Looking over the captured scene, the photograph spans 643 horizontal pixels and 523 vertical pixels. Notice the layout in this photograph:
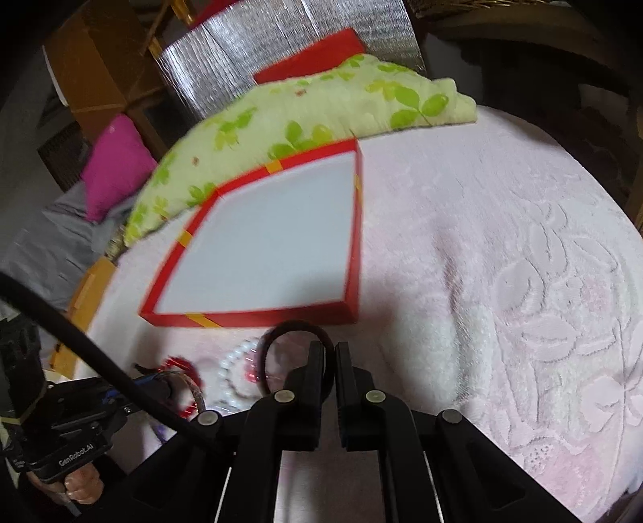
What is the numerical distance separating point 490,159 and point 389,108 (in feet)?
0.601

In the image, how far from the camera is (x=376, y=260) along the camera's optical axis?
20.6 cm

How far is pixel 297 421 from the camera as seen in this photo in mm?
74

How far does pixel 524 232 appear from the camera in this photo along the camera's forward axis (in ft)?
0.541

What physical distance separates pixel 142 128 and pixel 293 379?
1121mm

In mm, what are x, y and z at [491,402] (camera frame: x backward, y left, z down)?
(-108, -97, 70)

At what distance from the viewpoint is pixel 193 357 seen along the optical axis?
0.695 feet

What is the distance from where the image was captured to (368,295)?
0.612 ft

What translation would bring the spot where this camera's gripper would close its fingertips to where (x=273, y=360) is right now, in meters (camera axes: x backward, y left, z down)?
(-0.049, 0.040, 0.022)

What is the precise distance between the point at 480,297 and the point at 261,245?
0.719ft

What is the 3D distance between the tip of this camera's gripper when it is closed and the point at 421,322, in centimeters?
7.1

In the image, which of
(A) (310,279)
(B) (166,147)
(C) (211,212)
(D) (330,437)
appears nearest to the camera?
(D) (330,437)

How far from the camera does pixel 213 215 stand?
0.377 metres

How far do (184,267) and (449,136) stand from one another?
445mm

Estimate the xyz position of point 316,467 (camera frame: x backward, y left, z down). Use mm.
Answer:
(-123, 5, 115)

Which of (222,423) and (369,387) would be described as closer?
(222,423)

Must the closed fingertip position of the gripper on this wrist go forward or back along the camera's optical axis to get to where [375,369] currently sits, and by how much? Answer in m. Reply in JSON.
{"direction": "forward", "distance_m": 0.020}

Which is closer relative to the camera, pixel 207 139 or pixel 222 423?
pixel 222 423

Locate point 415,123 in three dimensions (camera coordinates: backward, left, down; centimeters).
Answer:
(-32.8, -14.9, -26.5)

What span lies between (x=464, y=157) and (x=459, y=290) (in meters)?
0.214

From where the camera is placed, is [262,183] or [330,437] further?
[262,183]

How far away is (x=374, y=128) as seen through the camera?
0.347 meters

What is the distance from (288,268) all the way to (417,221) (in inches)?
5.07

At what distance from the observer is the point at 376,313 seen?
0.175 metres

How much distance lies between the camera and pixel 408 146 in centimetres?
31.0

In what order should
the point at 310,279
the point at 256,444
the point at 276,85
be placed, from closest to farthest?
the point at 256,444
the point at 310,279
the point at 276,85

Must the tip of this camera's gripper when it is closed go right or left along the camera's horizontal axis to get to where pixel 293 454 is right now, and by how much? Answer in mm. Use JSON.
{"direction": "left", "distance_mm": 22}
